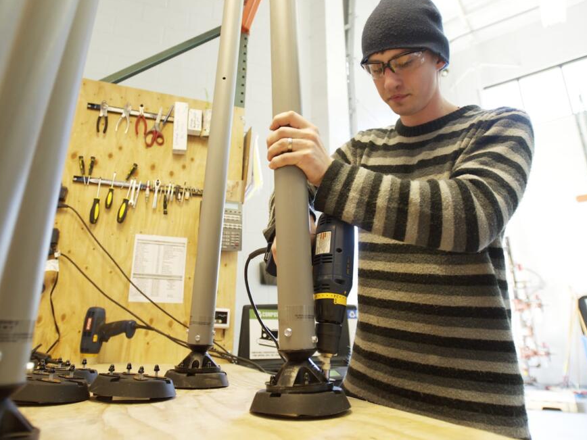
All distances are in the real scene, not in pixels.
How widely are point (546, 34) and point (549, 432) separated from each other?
4.91 meters

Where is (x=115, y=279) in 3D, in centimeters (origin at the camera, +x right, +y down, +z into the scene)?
(-68, 23, 143)

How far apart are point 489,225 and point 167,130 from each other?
143cm

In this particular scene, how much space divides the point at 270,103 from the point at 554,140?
3.86 m

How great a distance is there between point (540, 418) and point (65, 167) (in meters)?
3.51

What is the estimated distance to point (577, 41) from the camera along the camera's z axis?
15.5 feet

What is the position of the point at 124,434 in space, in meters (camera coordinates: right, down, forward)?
(-0.16, 0.20, 0.36)

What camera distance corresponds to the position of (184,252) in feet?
5.08

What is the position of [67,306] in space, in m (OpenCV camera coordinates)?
(-0.82, 0.31, 1.34)

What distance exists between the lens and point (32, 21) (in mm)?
222

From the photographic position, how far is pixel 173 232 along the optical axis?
61.1 inches

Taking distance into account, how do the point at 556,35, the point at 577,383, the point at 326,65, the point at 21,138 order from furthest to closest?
the point at 556,35 > the point at 577,383 > the point at 326,65 > the point at 21,138

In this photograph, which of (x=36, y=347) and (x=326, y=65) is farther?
(x=326, y=65)

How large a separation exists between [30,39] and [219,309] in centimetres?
137

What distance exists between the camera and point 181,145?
1593 mm

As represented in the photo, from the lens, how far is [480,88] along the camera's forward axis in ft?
17.4

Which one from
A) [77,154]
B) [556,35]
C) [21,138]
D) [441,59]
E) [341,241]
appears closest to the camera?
[21,138]

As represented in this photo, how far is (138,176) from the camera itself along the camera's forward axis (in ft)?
5.09

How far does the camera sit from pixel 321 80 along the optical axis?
2784 mm

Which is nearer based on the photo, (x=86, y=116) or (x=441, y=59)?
(x=441, y=59)

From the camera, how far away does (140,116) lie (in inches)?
63.0

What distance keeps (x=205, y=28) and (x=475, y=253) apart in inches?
101

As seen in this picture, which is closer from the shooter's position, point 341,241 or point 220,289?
point 341,241
